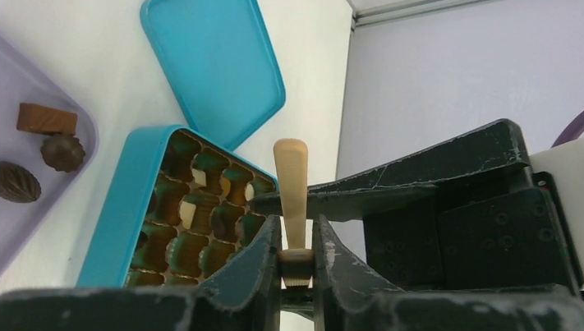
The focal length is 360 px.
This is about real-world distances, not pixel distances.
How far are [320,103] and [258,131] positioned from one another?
19.3 cm

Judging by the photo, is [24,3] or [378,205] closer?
[378,205]

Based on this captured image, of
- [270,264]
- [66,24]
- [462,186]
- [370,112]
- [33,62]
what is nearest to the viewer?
[270,264]

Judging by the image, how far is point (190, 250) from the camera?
35.2 centimetres

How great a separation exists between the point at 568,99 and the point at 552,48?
10.1 cm

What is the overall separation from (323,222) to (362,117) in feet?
2.30

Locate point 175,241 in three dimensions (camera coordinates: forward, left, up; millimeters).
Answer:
(337, 111, -72)

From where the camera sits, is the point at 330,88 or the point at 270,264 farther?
the point at 330,88

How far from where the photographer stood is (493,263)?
0.14 meters

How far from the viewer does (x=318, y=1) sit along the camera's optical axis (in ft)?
2.12

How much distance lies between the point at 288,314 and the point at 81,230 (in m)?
0.37

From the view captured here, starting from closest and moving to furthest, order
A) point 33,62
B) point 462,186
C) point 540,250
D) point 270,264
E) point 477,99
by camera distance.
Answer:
point 270,264 → point 540,250 → point 462,186 → point 33,62 → point 477,99

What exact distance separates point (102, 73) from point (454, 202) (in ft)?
1.01

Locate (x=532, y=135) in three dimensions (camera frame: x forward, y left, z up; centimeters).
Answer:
(61.8, -42.9, 5.3)

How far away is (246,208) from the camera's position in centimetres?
41.9

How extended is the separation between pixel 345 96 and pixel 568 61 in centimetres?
42.6

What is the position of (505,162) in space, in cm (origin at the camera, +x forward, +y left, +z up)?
(14.1, -8.7, 0.1)

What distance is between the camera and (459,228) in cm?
15.6

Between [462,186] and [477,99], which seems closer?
[462,186]

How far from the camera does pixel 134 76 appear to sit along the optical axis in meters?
0.35

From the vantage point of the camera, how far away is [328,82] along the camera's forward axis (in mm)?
683

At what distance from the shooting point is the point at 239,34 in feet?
1.53

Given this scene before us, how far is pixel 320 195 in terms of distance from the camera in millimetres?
161
